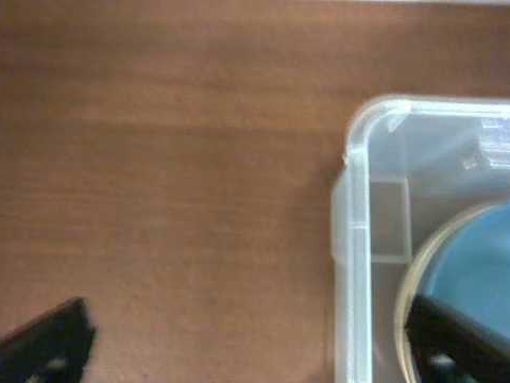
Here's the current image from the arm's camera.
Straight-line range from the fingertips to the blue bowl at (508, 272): 11 in.
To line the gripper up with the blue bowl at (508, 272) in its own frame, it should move 8 in right and 4 in down.
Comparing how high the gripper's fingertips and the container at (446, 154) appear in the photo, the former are lower.
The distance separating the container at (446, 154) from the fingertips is 9 in.
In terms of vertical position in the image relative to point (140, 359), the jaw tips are further up.
